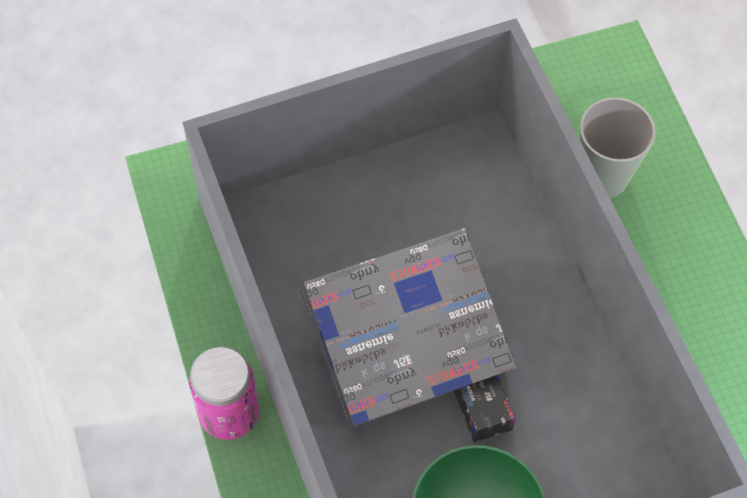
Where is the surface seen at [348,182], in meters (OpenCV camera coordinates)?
(-0.030, -0.081, 1.730)

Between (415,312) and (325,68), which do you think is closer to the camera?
(415,312)

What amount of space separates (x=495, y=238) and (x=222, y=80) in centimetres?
120.8

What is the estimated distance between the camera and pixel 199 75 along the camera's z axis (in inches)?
109.52

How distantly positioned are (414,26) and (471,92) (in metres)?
1.15

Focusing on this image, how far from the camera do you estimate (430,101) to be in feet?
5.59

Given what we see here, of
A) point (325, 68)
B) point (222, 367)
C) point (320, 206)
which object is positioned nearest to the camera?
point (222, 367)

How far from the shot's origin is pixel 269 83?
277.5cm

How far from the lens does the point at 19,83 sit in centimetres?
277.1

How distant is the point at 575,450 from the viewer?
62.12 inches

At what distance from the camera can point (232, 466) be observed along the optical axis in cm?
157.0

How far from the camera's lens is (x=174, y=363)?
2.51 m

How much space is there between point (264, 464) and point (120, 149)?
4.148 ft

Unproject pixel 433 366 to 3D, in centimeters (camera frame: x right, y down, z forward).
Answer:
(6.5, 12.7, 155.4)

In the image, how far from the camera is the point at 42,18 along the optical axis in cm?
284.1

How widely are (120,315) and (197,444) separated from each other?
28.4 cm

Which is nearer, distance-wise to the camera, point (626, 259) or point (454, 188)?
point (626, 259)

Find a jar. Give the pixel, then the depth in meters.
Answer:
(224, 393), 1.484 meters
